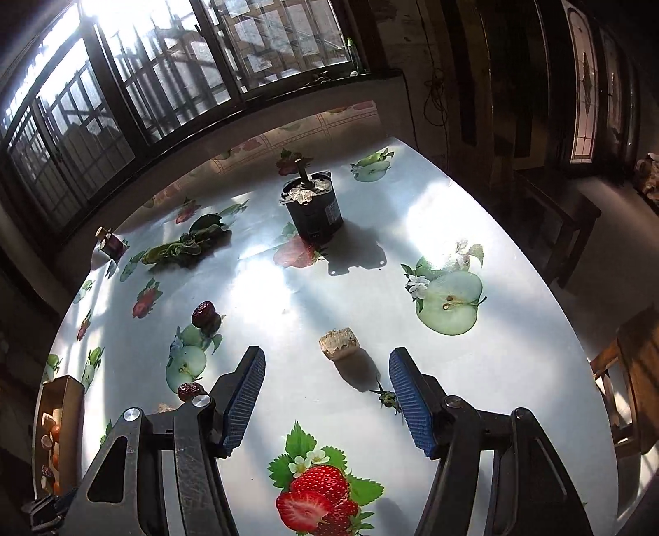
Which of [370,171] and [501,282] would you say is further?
[370,171]

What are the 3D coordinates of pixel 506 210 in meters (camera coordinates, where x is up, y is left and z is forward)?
(0.385, -0.938, 1.025)

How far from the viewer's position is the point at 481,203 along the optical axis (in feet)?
3.49

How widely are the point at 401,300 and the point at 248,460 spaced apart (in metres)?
0.18

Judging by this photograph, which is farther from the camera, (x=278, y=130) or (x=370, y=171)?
(x=278, y=130)

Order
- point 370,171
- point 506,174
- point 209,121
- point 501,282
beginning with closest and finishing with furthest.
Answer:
point 501,282 < point 370,171 < point 506,174 < point 209,121

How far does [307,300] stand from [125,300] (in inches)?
14.58

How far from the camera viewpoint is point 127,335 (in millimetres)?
290

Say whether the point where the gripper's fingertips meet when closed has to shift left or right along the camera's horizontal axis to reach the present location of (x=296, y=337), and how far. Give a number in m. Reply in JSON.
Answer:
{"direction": "left", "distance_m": 0.026}

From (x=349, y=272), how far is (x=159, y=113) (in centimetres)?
141.6

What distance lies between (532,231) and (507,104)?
0.66 meters

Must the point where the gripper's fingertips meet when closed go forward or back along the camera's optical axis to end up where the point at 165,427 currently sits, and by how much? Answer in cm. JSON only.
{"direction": "back", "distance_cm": 7.1}

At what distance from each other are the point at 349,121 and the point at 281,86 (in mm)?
806

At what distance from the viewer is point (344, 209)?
32.2 cm

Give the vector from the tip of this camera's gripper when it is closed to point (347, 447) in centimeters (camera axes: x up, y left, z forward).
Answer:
(-7.3, -1.4, 1.6)

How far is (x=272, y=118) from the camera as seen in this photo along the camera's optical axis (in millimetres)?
934

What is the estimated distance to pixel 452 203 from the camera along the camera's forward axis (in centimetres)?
22.4

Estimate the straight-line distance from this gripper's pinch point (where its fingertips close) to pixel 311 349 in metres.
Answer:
0.08

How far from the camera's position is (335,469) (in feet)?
0.45

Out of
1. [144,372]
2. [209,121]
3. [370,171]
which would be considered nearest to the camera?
[144,372]

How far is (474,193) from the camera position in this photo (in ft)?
3.57

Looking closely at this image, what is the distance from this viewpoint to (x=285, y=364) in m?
0.20

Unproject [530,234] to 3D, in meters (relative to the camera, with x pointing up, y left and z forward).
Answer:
(0.260, -1.067, 0.976)

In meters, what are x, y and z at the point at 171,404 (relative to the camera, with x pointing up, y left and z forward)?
(-0.121, 0.156, 0.200)

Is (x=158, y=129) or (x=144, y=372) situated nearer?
(x=144, y=372)

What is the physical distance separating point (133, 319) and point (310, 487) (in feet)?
1.14

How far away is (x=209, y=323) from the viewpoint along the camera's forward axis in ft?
0.83
